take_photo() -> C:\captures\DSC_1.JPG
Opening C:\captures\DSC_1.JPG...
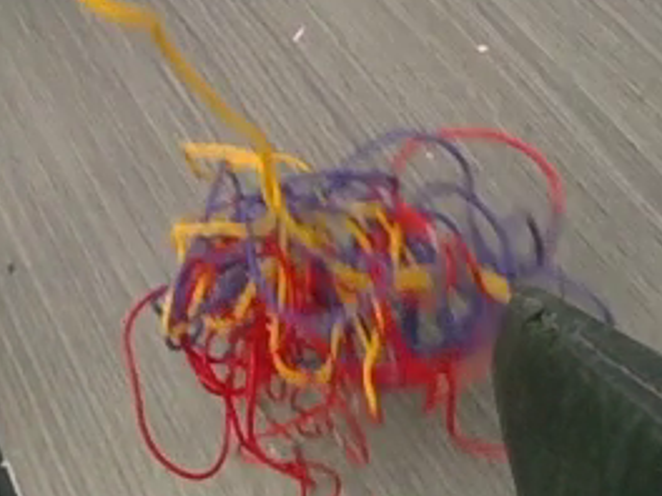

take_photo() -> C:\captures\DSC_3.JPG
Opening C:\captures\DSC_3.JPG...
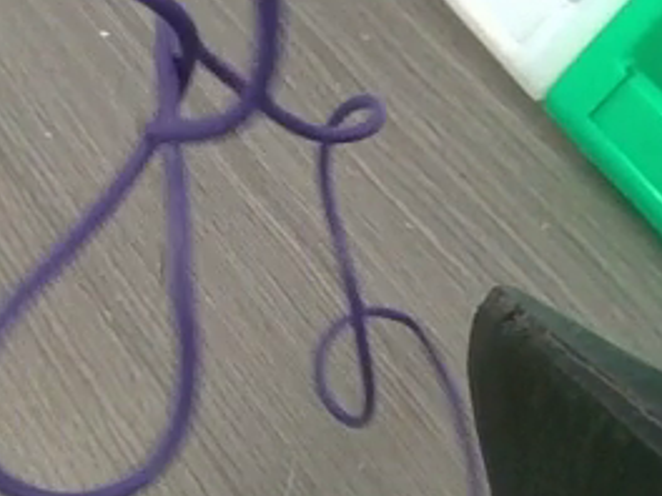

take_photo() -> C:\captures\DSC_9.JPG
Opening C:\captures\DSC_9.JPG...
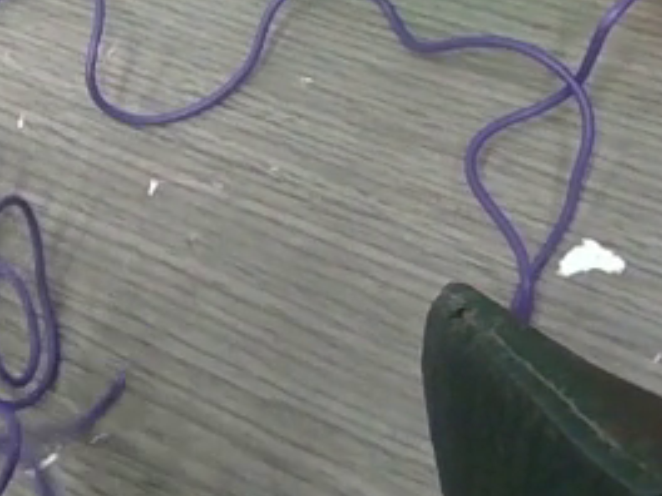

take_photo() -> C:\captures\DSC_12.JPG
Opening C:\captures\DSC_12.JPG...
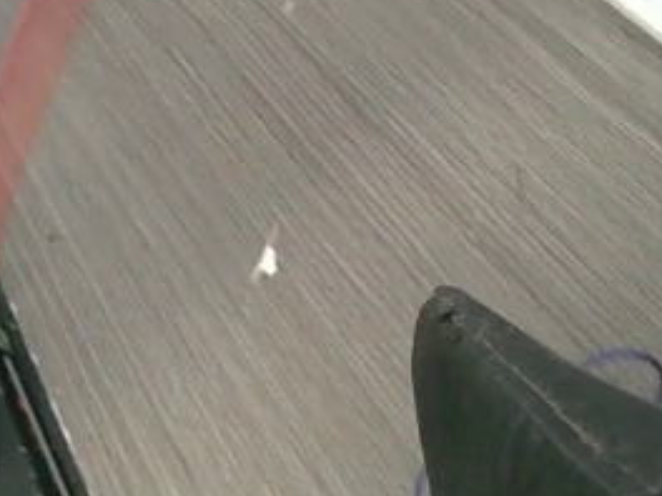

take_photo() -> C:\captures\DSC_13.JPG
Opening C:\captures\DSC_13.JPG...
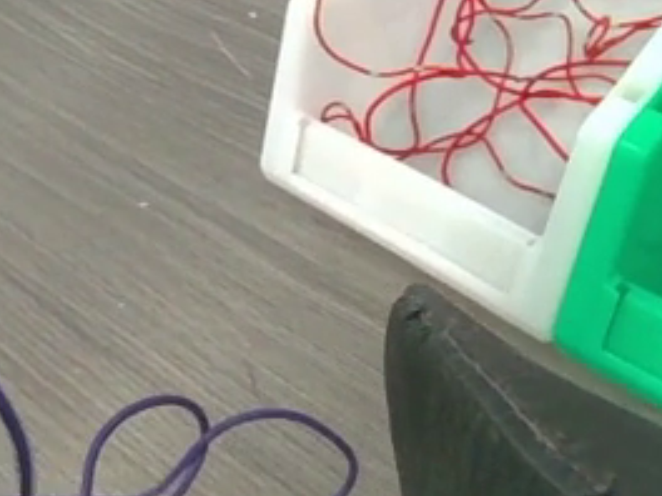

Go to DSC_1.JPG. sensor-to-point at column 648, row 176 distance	35.5 centimetres
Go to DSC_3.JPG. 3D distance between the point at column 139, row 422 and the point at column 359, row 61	14.8 centimetres
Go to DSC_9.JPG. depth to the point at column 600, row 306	19.4 centimetres
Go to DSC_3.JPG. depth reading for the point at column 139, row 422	33.3 centimetres
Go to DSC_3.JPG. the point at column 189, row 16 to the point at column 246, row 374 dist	13.8 centimetres
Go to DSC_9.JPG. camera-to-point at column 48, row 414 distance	20.5 centimetres
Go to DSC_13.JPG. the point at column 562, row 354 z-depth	35.6 centimetres
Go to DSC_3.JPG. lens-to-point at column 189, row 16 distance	39.3 centimetres
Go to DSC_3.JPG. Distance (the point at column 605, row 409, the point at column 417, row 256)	25.1 centimetres
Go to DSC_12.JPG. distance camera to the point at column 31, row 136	49.0 centimetres
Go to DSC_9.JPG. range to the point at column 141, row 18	22.6 centimetres
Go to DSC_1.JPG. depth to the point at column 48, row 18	44.8 centimetres
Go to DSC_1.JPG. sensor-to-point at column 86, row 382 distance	37.2 centimetres
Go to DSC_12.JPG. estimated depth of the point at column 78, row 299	43.2 centimetres
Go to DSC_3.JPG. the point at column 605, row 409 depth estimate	10.6 centimetres
